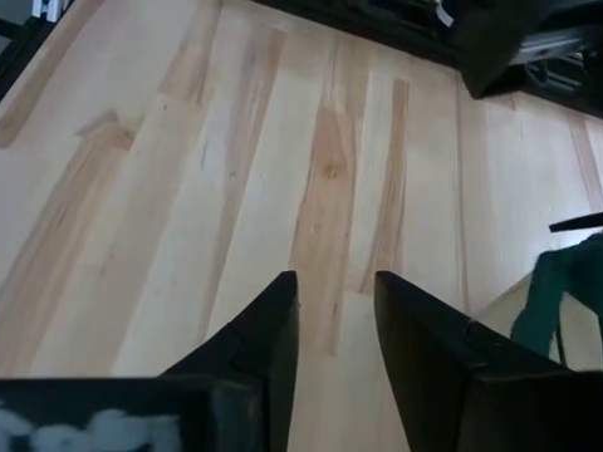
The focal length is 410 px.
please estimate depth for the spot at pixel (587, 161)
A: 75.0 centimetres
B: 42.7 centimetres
B: 42.7 centimetres
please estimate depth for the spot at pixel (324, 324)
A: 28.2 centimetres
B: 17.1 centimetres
A: 28.2 centimetres
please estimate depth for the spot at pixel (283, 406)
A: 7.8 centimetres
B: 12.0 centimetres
A: 7.8 centimetres
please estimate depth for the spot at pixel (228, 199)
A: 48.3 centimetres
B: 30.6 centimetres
B: 30.6 centimetres
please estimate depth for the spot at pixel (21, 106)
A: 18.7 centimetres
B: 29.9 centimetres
B: 29.9 centimetres
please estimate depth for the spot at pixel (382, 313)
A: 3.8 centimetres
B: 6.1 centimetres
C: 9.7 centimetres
C: 9.7 centimetres
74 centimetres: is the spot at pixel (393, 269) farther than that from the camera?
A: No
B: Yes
A: No
